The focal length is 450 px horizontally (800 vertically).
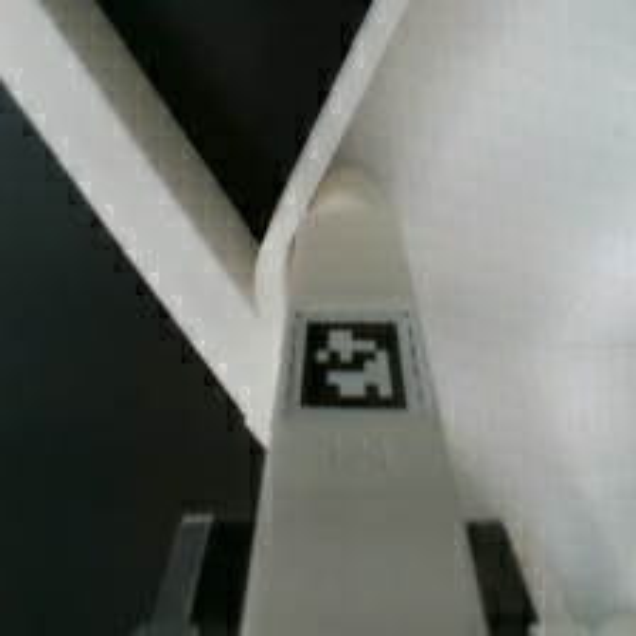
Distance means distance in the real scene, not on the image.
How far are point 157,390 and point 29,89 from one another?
0.083m

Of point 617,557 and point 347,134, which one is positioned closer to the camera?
point 347,134

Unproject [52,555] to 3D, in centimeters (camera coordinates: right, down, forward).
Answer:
(-13.5, 6.8, 22.5)

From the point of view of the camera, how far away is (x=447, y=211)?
0.169m

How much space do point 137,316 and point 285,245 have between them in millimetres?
75

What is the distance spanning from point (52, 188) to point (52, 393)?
55 mm

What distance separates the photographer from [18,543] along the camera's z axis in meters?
0.226

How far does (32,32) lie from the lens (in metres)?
0.140

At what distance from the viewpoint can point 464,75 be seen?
158 mm

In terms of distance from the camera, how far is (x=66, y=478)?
0.700 ft

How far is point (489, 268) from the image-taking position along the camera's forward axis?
0.172 m

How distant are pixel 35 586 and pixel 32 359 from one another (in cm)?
7.6

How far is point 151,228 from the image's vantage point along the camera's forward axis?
0.150m

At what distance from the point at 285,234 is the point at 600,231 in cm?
11.5

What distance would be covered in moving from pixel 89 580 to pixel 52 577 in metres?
0.020

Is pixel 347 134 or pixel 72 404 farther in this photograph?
pixel 72 404

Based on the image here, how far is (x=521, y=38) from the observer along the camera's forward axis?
0.154 metres

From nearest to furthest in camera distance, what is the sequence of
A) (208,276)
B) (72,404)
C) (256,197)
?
1. (208,276)
2. (256,197)
3. (72,404)

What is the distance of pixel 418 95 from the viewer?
161 mm

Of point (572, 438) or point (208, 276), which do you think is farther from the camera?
point (572, 438)

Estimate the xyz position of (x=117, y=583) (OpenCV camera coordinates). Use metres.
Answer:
(-0.102, 0.076, 0.225)

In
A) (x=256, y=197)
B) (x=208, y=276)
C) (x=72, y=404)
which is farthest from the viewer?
(x=72, y=404)

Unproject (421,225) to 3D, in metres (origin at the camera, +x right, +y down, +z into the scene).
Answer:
(0.038, -0.019, 0.171)
